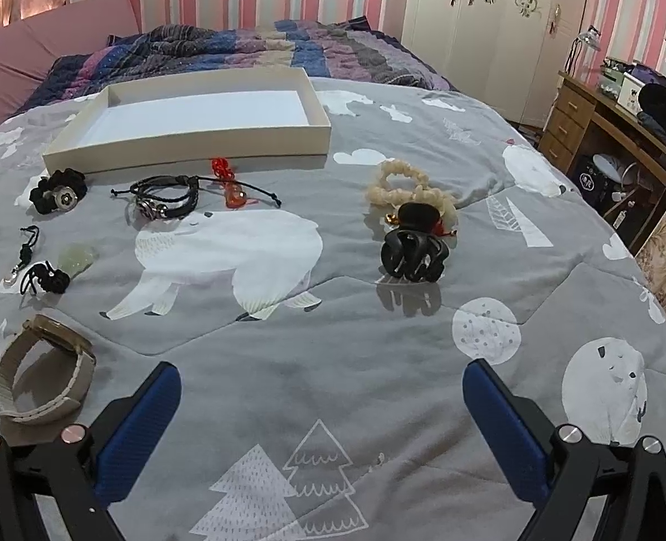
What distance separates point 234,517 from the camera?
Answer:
5.1 in
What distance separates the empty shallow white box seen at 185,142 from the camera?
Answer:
11.9 in
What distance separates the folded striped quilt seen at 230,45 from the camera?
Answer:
57.2 in
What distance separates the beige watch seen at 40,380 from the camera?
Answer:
5.9 in
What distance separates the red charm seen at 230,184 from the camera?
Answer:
11.5 in
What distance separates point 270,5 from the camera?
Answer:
87.1 in
